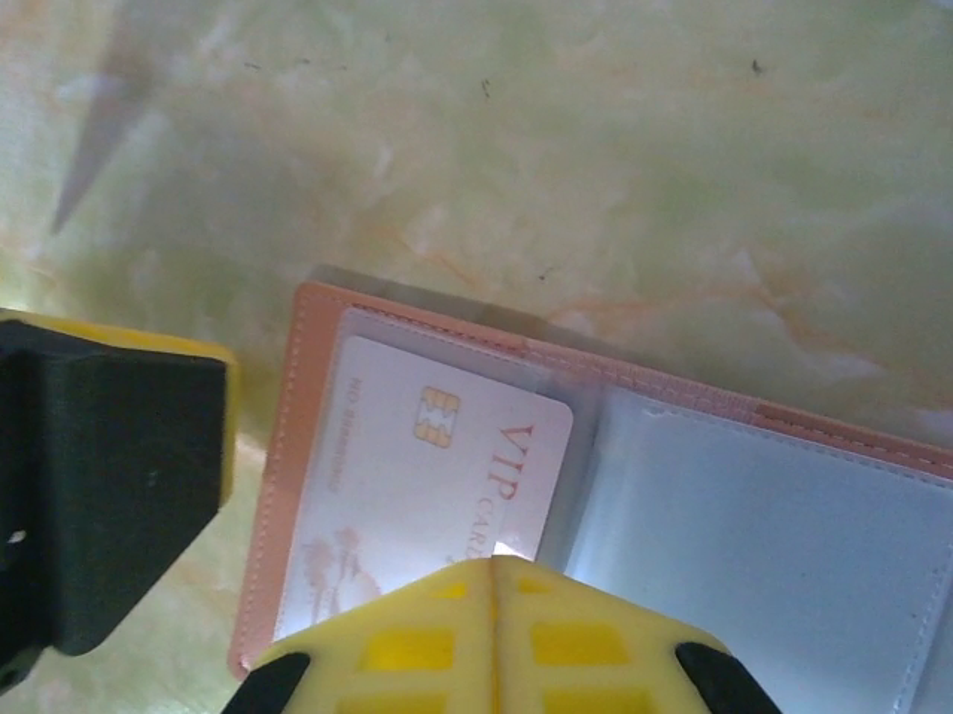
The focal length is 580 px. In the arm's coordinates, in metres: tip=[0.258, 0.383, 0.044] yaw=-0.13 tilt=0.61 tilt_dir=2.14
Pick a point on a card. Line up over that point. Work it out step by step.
Card: at (432, 476)
Where the gripper would land: (541, 542)
Error right in the image ≈ -0.026 m
Error up in the image ≈ 0.011 m
Image right, in the arm's axes = (cos(yaw), sin(yaw)) = (cos(-0.13), sin(-0.13)) = (0.992, -0.130)
Image up, in the arm's axes = (-sin(yaw), cos(yaw)) = (0.130, 0.992)
Move = error right × image right + error up × image up = -0.026 × (0.992, -0.130) + 0.011 × (0.130, 0.992) = (-0.024, 0.014) m
Target = tip + move = (0.258, 0.383) + (-0.024, 0.014) = (0.234, 0.397) m
Distance to move = √((-0.024)² + 0.014²) = 0.028 m
Already lined up (within 0.02 m)? 0.028 ≥ 0.02, so no
